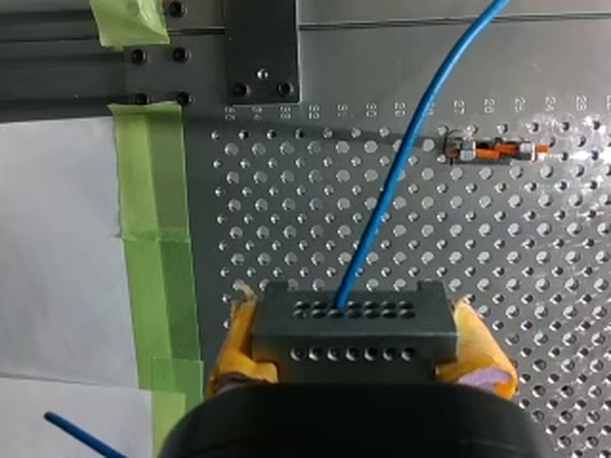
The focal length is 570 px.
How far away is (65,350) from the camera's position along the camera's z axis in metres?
0.46

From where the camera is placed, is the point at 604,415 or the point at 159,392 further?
the point at 159,392

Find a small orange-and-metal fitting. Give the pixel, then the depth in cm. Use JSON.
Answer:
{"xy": [495, 149], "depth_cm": 24.0}

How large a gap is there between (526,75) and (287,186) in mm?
179

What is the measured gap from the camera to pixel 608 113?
14.78 inches

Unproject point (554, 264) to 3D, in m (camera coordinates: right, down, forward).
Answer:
(0.176, 0.025, 0.396)

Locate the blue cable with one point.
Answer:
(396, 180)

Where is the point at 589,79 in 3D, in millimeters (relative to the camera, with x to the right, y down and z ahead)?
(188, -99, 374)

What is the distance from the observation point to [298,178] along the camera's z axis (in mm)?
412

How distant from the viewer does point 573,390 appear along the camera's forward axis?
0.41 meters

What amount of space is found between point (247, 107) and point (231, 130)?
0.02m

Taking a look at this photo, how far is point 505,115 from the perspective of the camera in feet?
1.26

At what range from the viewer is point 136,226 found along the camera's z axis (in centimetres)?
43.6

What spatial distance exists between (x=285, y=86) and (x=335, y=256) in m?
0.12

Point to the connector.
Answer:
[352, 323]

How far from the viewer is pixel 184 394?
0.45 metres

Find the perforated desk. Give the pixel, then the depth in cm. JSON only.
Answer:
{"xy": [606, 287], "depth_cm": 39.5}

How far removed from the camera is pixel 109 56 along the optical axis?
423 millimetres

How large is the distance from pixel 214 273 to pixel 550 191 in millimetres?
248

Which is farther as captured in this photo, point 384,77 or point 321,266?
point 321,266
